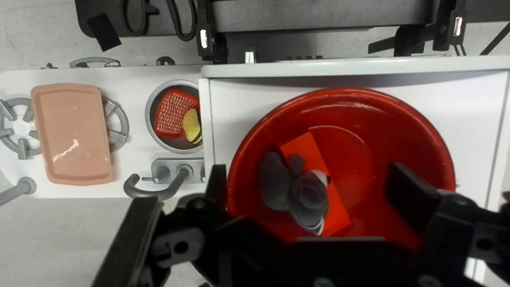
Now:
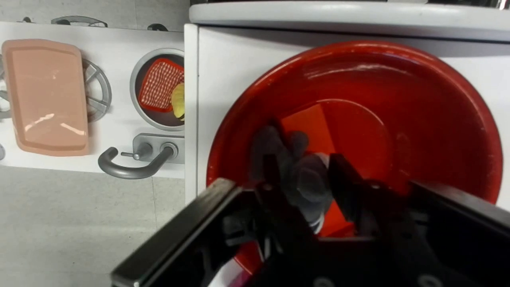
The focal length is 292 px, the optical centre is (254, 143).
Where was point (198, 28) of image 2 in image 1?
[209, 81]
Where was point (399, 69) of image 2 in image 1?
[365, 104]
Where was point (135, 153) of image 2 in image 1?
[154, 177]
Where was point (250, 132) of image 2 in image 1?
[257, 159]
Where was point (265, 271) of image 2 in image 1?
on the gripper
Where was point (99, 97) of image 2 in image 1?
[118, 129]
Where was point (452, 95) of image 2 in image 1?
[407, 120]
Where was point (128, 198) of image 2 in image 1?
hidden
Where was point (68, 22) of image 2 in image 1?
[86, 64]
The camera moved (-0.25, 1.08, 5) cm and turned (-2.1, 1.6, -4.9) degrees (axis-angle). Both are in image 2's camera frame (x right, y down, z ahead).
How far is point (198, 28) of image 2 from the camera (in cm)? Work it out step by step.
Match in image 1: (209, 81)
Lens distortion: small
Corrected for the turn = (209, 81) rotated by (2.1, -1.6, 4.9) degrees = (206, 65)
Shift in y = 65 - 28 = 37 px
Pixels from centre = 65 - 143 = -78 px
Depth = (focal length * move down - pixels from centre * move ahead) / shift = (292 * 1.08 - (-78) * 5) / 37 = (315.36 - (-390)) / 37 = 705.36 / 37 = 19.1 cm
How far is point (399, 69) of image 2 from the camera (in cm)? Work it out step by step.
Match in image 1: (365, 104)
Lens distortion: small
Corrected for the turn = (365, 104) rotated by (2.1, -1.6, 4.9) degrees = (360, 103)
Shift in x = 360 - 399 = -39 px
Pixels from centre = 360 - 254 = 106 px
Depth = (focal length * move right - pixels from centre * move ahead) / shift = (292 * (-0.25) - 106 * 5) / (-39) = (-73 - 530) / (-39) = -603 / (-39) = 15.5 cm
